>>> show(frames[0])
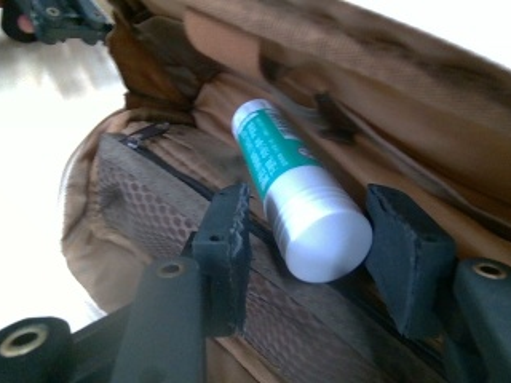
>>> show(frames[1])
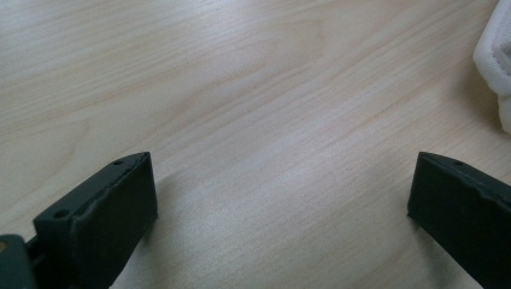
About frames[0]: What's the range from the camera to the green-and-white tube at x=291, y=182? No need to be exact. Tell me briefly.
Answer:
The green-and-white tube at x=291, y=182 sits about 91 mm away.
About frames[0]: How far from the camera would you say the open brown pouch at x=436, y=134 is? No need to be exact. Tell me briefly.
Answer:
77 mm, roughly.
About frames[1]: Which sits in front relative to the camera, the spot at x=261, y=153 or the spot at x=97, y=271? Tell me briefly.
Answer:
I'd say the spot at x=97, y=271.
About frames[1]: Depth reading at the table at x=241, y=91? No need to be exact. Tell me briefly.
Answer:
123 mm or so.
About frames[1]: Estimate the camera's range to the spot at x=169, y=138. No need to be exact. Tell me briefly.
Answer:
About 112 mm.
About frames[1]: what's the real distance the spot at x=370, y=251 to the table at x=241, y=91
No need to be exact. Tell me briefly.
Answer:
Straight line: 84 mm.
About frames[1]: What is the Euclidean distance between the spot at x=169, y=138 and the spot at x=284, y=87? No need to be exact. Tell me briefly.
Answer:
roughly 58 mm
